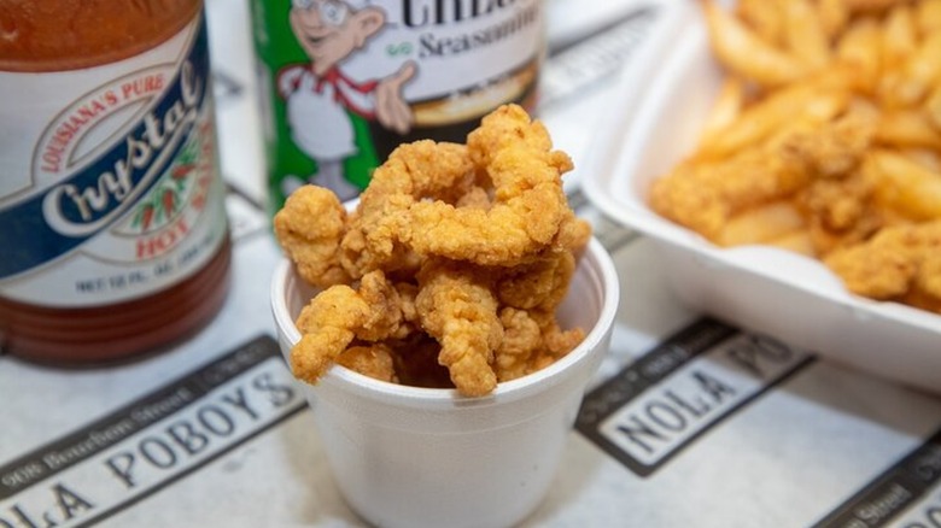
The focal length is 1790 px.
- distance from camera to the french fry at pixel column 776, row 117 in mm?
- 486 millimetres.
